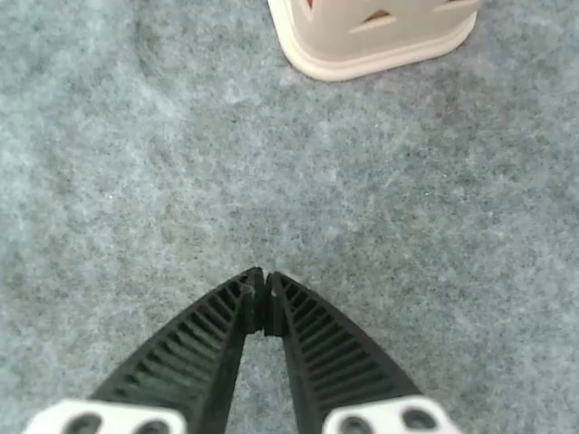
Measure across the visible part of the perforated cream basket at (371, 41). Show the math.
Physical span ≈ 6.6 cm
Edges: (279, 40), (464, 40)
Span in pixels = 464 − 279 = 185 px
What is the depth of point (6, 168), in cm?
13.4
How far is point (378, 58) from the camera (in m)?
0.141
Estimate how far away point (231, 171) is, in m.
0.138
